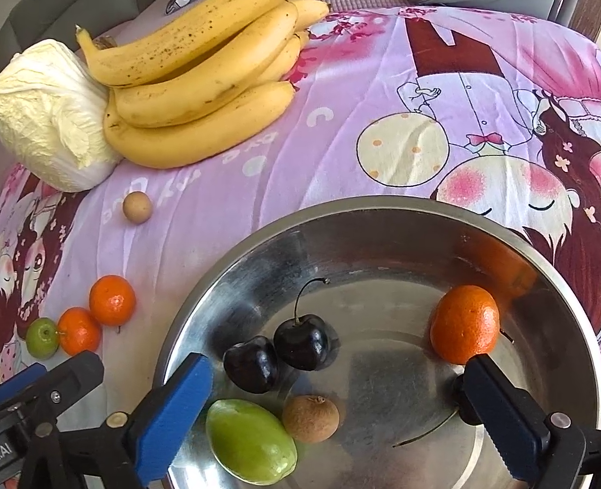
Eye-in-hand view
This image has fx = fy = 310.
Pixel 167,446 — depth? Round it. 7 cm.
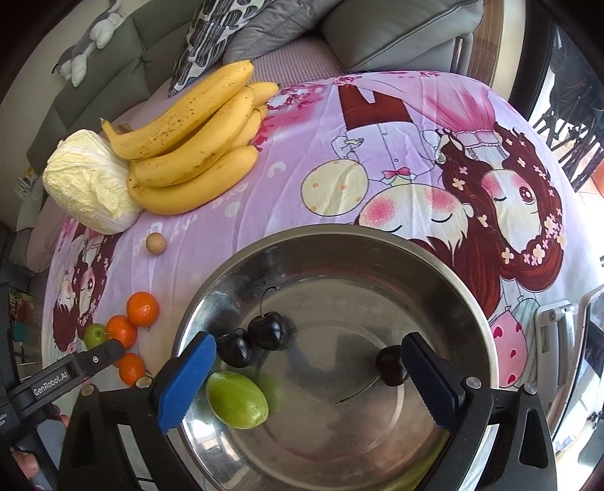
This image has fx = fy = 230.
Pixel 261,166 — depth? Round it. 23 cm.
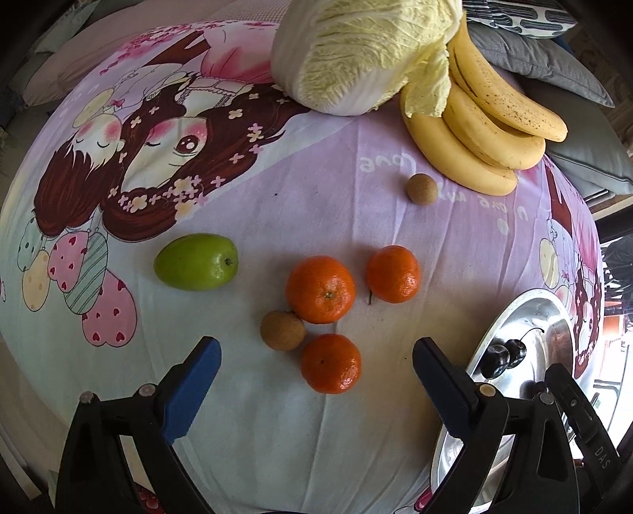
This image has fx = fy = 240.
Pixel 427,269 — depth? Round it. 17 cm.
